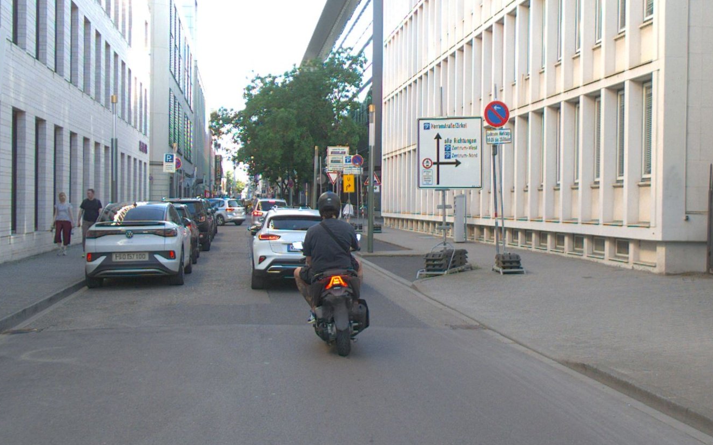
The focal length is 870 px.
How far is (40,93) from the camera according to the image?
2423 cm

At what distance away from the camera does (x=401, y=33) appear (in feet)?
154

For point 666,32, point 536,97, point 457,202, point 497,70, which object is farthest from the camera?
point 457,202

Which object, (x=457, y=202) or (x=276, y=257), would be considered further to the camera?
(x=457, y=202)

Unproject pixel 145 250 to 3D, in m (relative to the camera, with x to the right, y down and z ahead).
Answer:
(-3.94, 0.49, 16.43)

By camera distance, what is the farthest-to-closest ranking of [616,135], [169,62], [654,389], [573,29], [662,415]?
[169,62] → [573,29] → [616,135] → [654,389] → [662,415]

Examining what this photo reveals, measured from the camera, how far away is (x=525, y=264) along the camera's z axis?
20623 millimetres

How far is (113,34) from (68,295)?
24.2 meters

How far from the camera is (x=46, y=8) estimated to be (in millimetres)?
25164

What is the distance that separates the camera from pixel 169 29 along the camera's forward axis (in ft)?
214

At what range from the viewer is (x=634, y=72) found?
18358mm

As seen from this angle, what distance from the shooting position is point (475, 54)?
3141 cm

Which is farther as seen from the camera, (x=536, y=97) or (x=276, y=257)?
(x=536, y=97)

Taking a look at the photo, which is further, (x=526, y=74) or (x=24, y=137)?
(x=526, y=74)

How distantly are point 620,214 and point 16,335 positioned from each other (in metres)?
13.3

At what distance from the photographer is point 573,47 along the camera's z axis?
2241 centimetres

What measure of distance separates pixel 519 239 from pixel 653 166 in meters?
9.22

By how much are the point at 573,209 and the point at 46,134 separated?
14932 mm

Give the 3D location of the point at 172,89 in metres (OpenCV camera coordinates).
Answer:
(-14.38, -9.97, 68.71)

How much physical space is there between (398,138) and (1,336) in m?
36.8

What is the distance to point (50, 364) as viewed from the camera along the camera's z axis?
8.97 metres

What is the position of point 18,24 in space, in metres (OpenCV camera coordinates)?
(-8.71, -4.89, 22.75)

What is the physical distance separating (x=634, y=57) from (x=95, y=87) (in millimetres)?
21860
